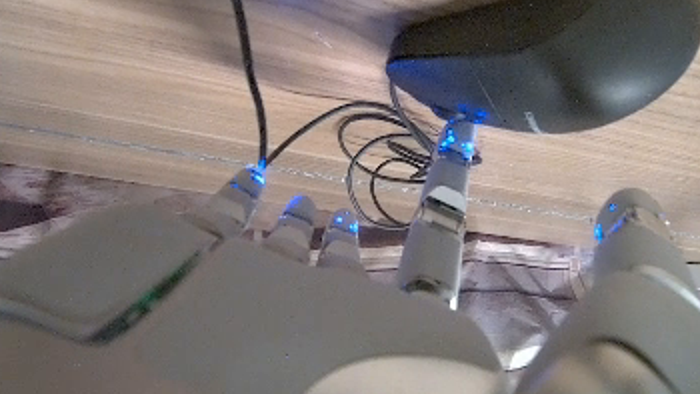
The spot at pixel <625, 95> vs the spot at pixel <423, 125>: is the first one farther from the camera? True or false? False
Given 0.4 m, is the spot at pixel <75, 89> nearer the camera than that? True or false? True
Where in the image do you see the mouse, and how far from the camera (in metres)? If it isn't there, say absent. <551, 53>, 0.12 m
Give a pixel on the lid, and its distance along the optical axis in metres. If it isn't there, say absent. absent
